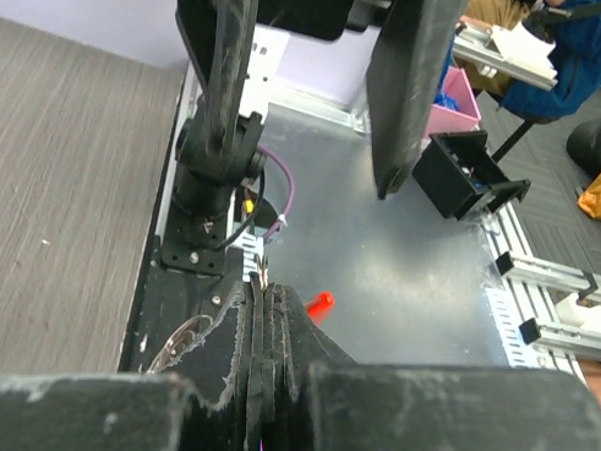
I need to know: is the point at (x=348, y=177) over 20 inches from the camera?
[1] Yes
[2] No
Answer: [1]
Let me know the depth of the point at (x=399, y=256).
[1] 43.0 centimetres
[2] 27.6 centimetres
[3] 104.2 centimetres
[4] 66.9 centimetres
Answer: [4]
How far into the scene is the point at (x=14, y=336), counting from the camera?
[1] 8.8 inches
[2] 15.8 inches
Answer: [2]
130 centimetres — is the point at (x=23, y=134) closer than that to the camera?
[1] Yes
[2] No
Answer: [1]
